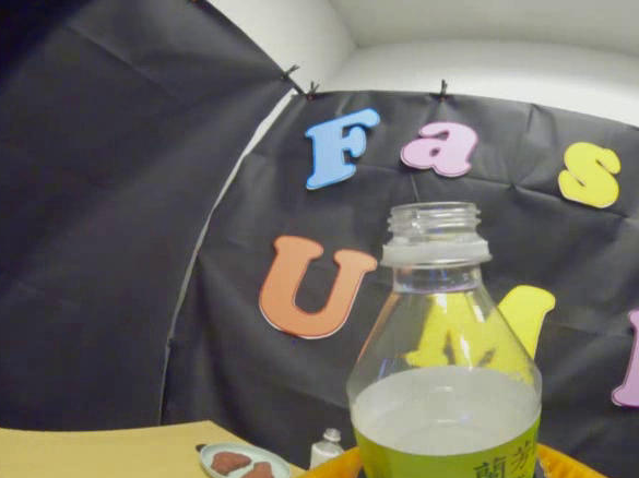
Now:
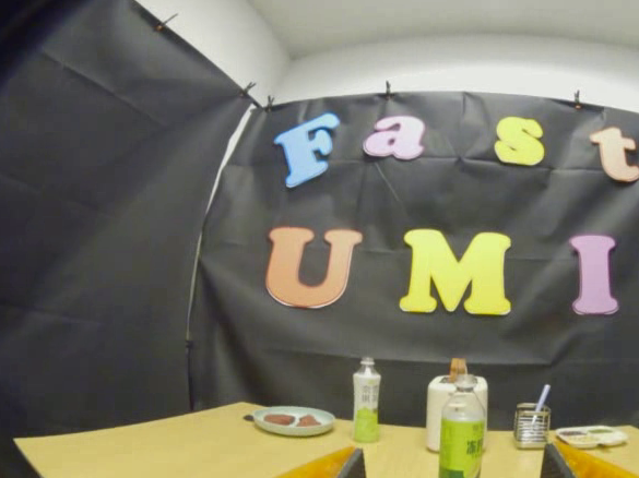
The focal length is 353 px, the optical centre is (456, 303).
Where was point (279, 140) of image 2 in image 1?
[310, 132]
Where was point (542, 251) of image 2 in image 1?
[592, 321]
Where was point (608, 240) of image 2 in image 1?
out of view
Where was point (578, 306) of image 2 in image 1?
[618, 395]
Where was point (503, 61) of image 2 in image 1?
[587, 75]
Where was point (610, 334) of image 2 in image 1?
out of view
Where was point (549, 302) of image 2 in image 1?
[584, 386]
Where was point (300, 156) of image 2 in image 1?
[329, 155]
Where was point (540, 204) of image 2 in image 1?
[601, 260]
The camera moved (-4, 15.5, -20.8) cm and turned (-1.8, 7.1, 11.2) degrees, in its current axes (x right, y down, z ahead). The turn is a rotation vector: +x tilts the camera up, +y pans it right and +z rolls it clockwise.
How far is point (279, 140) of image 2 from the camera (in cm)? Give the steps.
In image 1: (310, 132)
Lens distortion: too large to triangulate
Depth by eye ≈ 114.0 cm
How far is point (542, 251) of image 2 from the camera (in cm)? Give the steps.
In image 1: (592, 321)
Lens distortion: too large to triangulate
Depth by eye ≈ 107.6 cm
